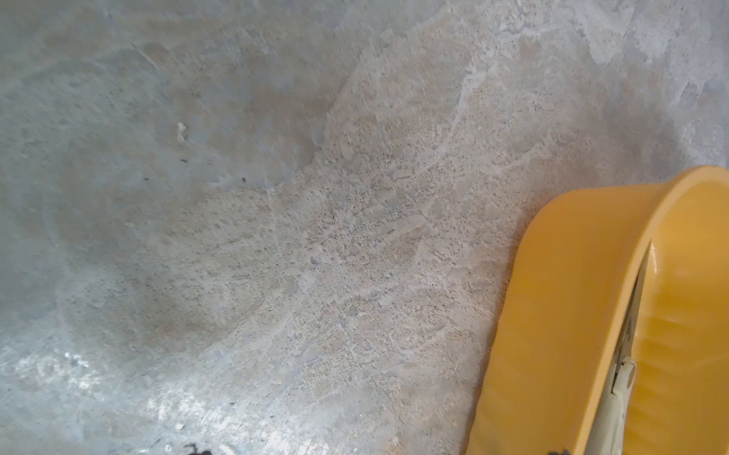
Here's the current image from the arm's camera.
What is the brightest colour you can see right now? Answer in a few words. Yellow-orange
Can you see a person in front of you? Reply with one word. No
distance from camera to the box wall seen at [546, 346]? Roughly 145 millimetres
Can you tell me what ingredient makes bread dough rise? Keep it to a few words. Yeast
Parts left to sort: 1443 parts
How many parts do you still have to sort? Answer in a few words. 1443 parts
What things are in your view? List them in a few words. yellow bin, pale tool-like object, grey floor
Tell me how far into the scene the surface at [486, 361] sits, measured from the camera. Roughly 181 millimetres
